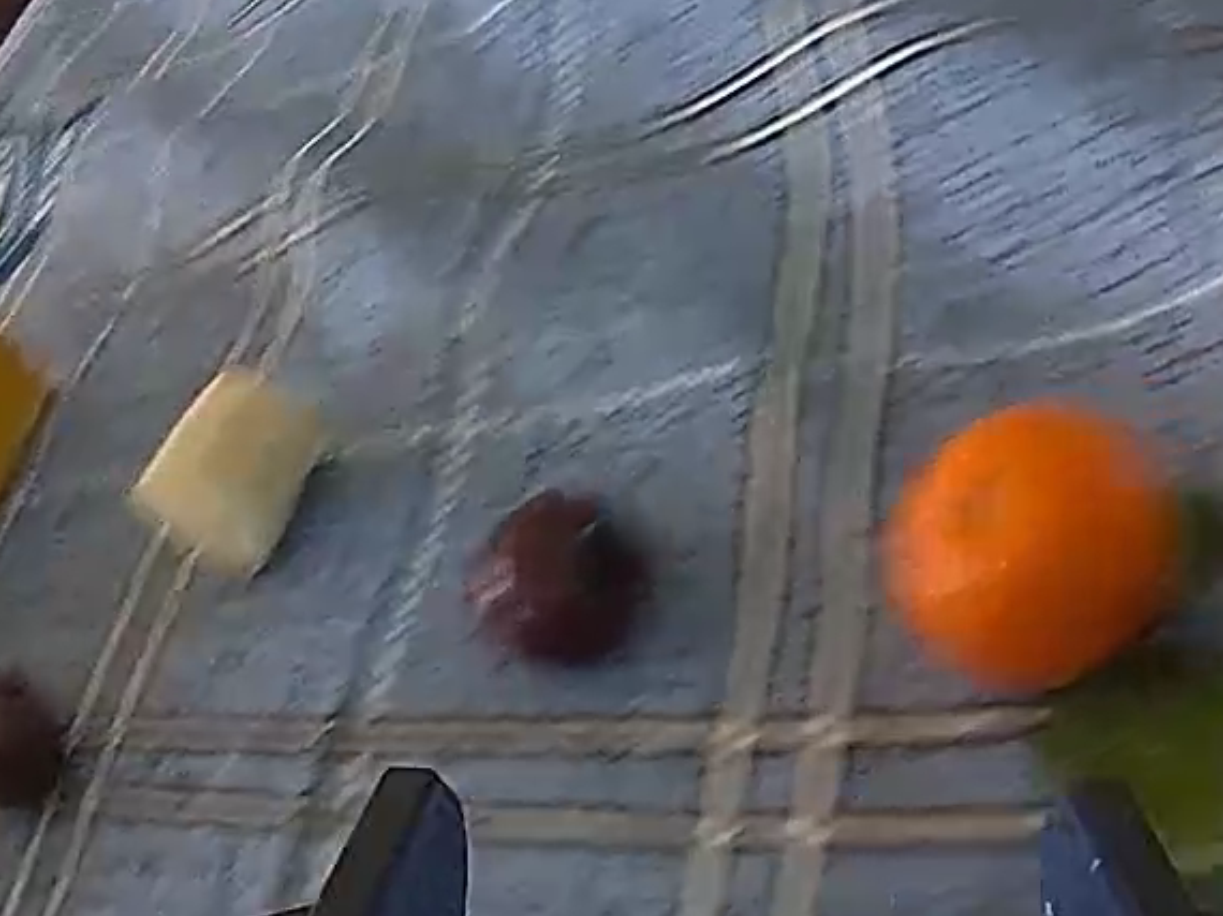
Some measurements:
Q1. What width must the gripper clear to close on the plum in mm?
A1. 29 millimeters

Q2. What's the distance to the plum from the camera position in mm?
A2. 202 millimeters

